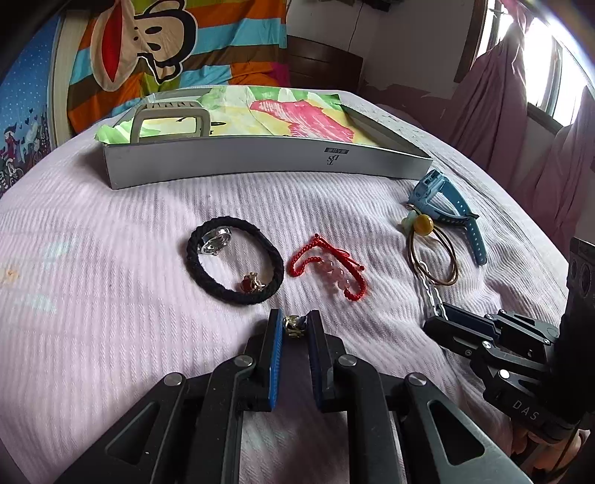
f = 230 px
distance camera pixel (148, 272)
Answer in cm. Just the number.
9.2
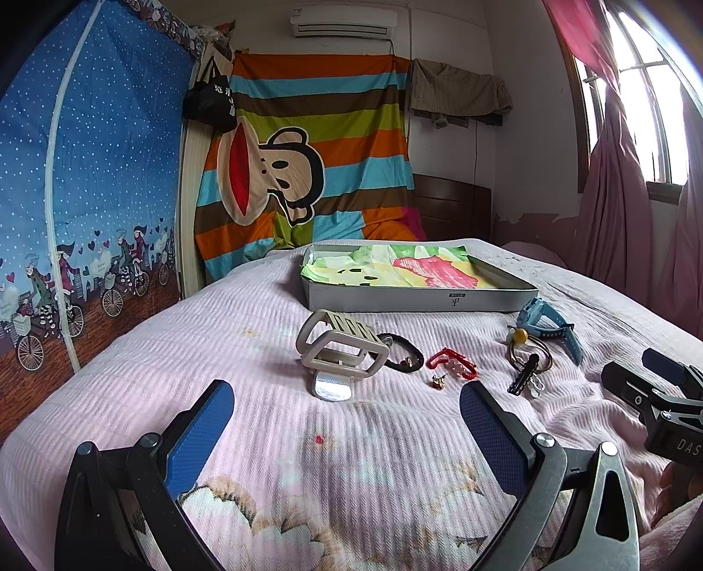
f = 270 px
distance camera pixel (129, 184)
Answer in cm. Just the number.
64.3
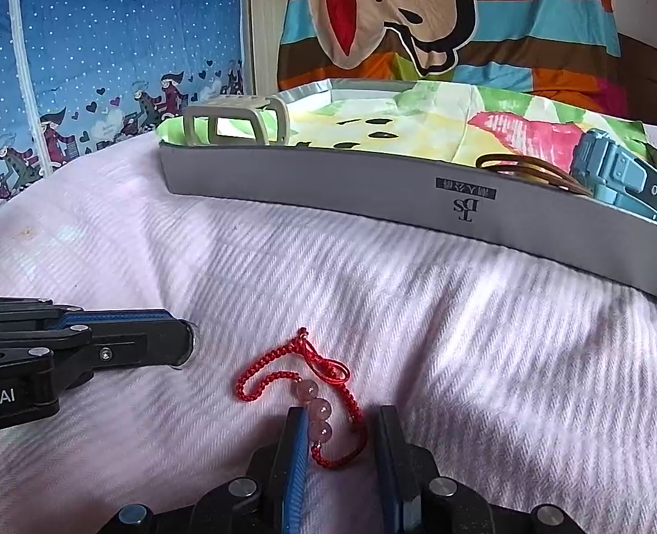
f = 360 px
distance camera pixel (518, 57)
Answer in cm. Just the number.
100.8
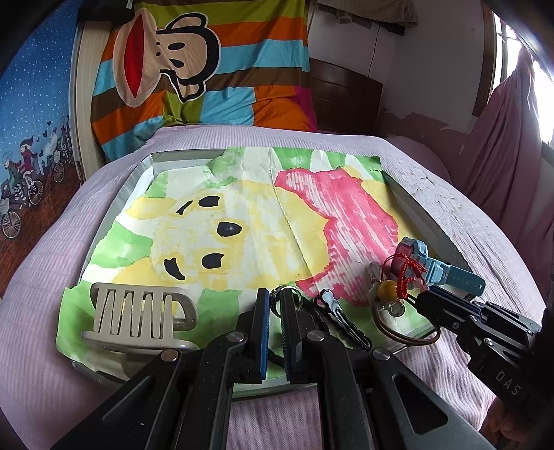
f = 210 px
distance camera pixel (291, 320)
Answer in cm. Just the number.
8.9
